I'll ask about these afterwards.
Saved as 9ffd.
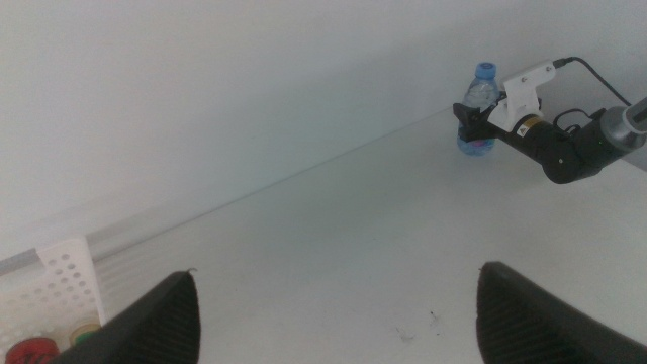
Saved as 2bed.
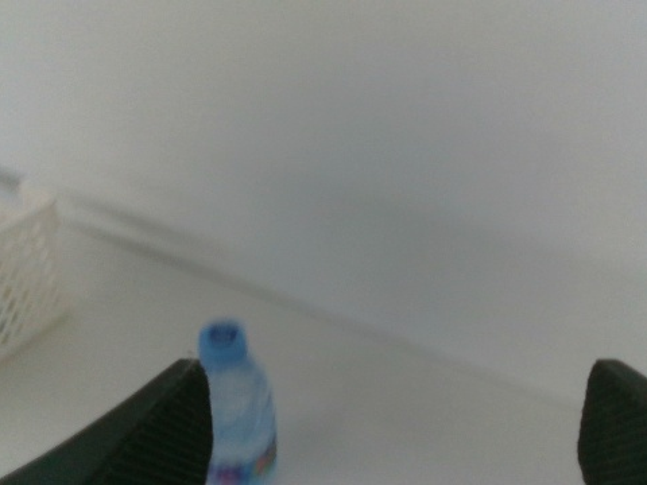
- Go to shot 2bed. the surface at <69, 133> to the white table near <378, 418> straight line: 0.461m
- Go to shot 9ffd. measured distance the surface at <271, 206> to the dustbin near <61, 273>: 0.317m
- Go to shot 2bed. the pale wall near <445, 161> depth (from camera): 0.492m
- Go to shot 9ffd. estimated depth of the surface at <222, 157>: 0.742m
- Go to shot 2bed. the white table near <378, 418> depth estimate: 0.572m
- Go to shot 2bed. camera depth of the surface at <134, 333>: 0.643m
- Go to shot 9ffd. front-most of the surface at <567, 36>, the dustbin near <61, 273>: the dustbin near <61, 273>
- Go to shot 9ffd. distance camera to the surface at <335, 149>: 0.870m
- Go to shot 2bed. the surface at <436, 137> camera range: 0.485m
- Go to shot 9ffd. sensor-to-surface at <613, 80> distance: 0.901m
